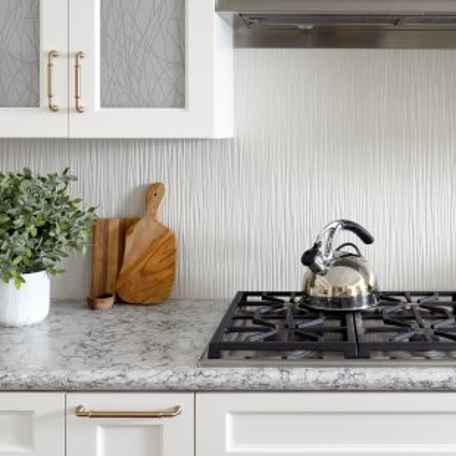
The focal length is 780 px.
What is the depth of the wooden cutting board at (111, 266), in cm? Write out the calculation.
Edge pixels: (117, 218), (93, 308)
Real size ≈ 27.8 cm
Apparent size = √((117 - 93)² + (308 - 218)²) = 93 px
Depth = focal length · real size / apparent size = 780 · 27.8 / 93 = 233.2 cm
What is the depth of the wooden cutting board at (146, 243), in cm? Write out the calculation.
Edge pixels: (161, 182), (137, 305)
Real size ≈ 36.8 cm
Apparent size = √((161 - 137)² + (305 - 182)²) = 125 px
Depth = focal length · real size / apparent size = 780 · 36.8 / 125 = 229.6 cm
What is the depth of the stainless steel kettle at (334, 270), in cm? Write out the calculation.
Edge pixels: (340, 219), (340, 310)
Real size ≈ 23.7 cm
Apparent size = 310 - 219 = 91 px
Depth = focal length · real size / apparent size = 780 · 23.7 / 91 = 203.1 cm
